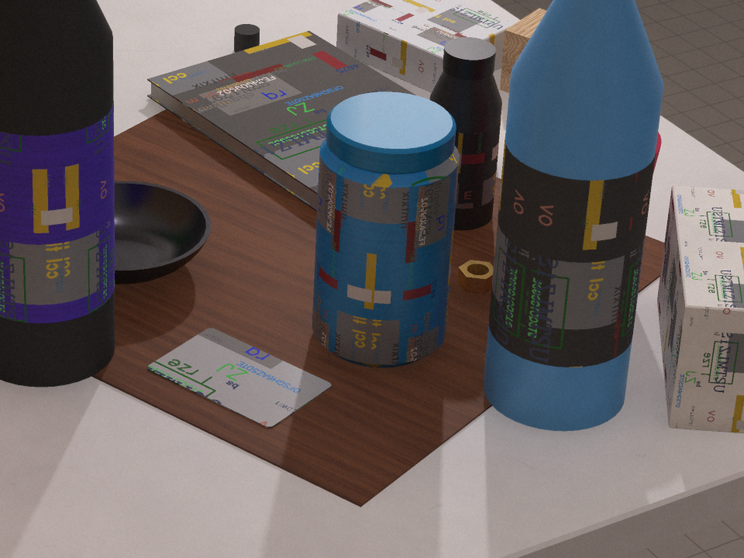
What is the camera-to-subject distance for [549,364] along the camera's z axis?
49.48 inches

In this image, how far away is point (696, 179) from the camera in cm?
152.2

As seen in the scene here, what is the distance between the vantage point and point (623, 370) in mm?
1281

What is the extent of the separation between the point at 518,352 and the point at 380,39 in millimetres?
412

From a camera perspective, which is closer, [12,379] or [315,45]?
[12,379]

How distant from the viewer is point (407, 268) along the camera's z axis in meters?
1.283

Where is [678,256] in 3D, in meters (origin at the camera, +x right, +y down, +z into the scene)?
(0.163, -0.012, 1.296)

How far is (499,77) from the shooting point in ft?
5.343

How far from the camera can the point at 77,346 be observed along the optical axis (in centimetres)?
128.2

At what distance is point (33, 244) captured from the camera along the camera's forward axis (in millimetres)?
1243

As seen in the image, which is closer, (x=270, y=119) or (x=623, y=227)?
(x=623, y=227)

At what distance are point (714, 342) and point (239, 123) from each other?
39.4 cm

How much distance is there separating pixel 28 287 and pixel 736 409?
37.3cm

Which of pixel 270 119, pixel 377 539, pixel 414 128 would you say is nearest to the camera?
pixel 377 539

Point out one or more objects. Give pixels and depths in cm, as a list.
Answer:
- cap (246, 37): 163.0 cm
- jar (384, 229): 126.8 cm

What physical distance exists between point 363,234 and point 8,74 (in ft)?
0.672

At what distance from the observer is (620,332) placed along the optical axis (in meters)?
1.260

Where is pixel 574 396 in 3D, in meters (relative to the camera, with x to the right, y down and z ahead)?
(0.105, 0.061, 1.267)
